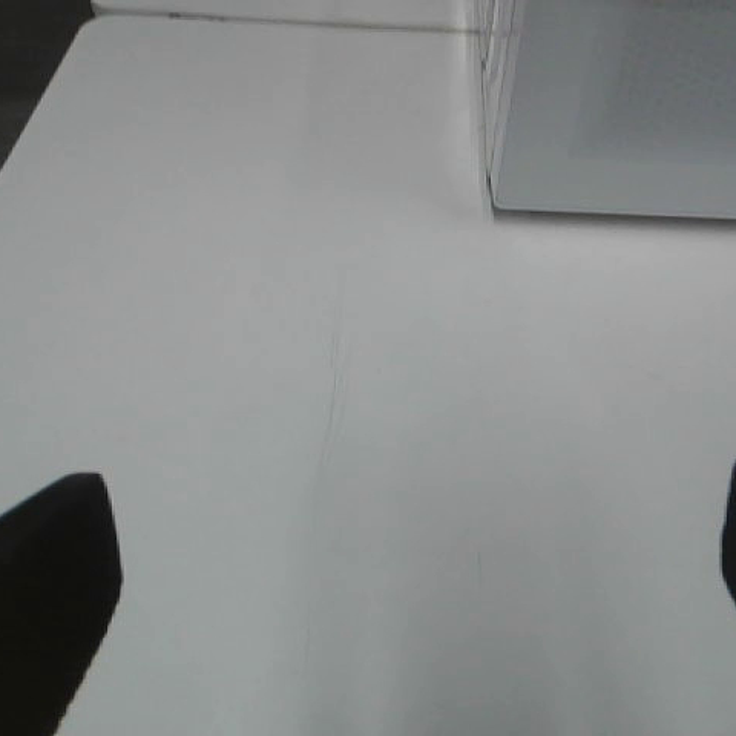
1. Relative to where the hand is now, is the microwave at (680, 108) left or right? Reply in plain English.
The side of the gripper that the microwave at (680, 108) is on is the right.
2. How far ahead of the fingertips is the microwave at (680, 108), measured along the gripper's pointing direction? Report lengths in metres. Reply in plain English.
The forward offset of the microwave at (680, 108) from the gripper's fingertips along the approach axis is 0.379 metres.
